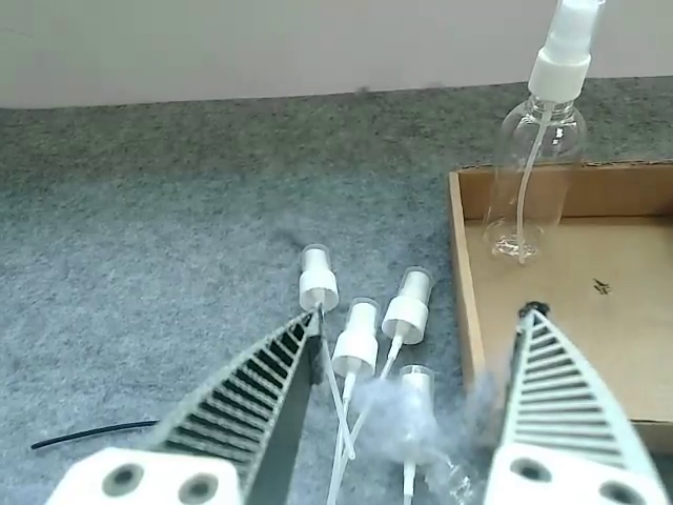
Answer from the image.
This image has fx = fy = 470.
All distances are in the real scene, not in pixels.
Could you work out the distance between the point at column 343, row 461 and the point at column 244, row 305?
11.1 centimeters
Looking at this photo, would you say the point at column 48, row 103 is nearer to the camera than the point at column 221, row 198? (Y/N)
N
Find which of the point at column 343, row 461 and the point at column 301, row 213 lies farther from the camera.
The point at column 301, row 213
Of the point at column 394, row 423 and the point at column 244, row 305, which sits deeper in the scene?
The point at column 244, row 305
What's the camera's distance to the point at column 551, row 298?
26.8 centimeters
